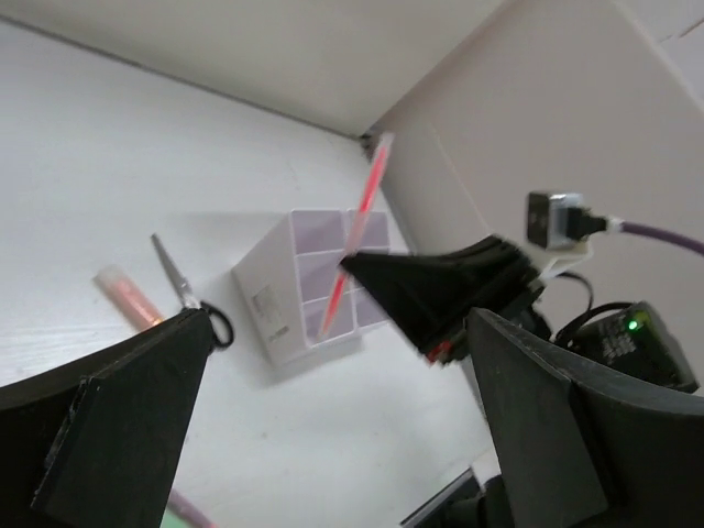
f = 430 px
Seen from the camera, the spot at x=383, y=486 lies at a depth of 559 millimeters.
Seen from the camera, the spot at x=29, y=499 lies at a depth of 70 millimeters.
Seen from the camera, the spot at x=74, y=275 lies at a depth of 417 millimeters.
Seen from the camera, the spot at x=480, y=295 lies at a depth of 292 millimeters.
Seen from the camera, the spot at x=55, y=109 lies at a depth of 488 millimeters.
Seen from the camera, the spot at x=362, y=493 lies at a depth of 531 millimeters.
